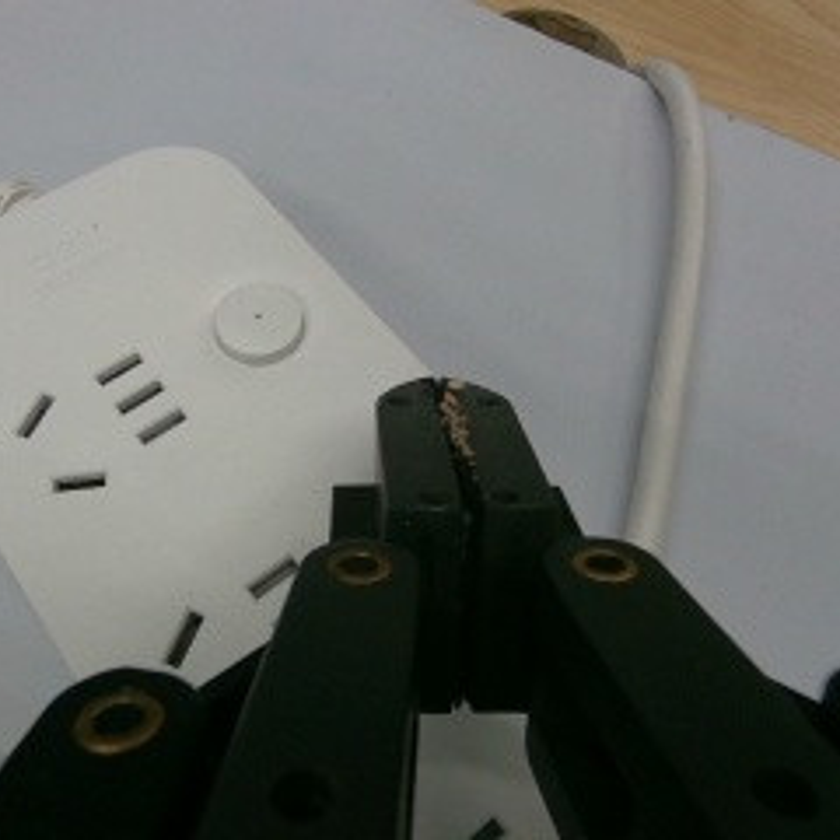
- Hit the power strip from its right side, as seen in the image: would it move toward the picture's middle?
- No
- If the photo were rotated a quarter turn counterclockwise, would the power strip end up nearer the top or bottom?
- Bottom
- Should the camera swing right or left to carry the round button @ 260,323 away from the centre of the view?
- Right
